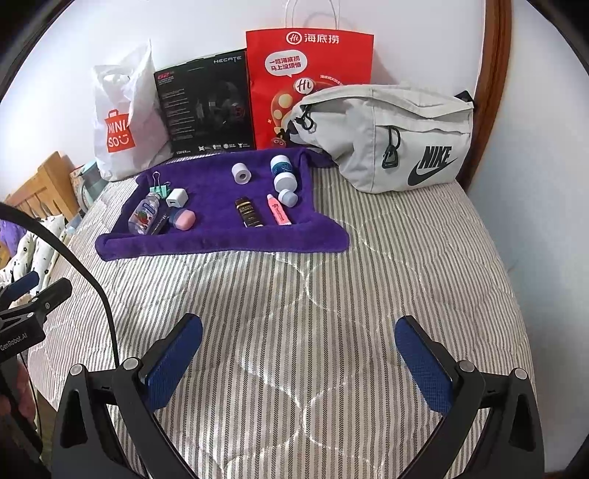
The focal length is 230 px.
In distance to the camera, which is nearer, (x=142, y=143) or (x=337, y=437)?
(x=337, y=437)

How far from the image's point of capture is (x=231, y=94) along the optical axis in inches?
14.21

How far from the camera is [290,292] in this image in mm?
263

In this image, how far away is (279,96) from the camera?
13.85 inches

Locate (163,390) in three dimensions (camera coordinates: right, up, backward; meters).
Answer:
(-0.052, -0.053, -0.063)

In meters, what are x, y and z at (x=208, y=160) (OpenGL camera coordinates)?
(-0.177, 0.178, -0.396)

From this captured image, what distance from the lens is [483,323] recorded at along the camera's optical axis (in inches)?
8.79

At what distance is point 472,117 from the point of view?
1.044ft

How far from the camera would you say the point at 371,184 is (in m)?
0.352

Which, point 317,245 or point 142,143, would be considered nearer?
point 317,245

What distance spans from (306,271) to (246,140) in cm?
34.3

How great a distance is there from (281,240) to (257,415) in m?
0.204

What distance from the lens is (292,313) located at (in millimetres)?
247

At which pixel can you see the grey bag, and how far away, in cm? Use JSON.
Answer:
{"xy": [387, 136], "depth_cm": 28.8}

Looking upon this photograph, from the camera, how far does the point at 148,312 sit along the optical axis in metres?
0.240

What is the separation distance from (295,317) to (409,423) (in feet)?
0.583

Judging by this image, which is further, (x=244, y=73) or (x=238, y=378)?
(x=244, y=73)

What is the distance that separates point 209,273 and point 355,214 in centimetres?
23.0
